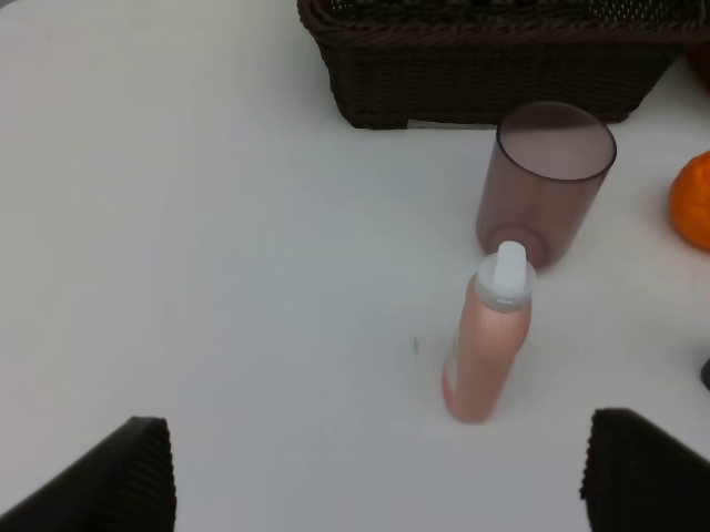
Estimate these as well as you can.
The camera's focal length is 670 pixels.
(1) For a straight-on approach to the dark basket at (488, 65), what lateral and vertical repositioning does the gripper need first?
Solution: Right by 8.9 cm and up by 2.1 cm.
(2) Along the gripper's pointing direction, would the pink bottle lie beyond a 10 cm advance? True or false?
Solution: True.
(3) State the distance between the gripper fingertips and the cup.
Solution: 28.6 cm.
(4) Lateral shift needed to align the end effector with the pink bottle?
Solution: Right by 6.1 cm.
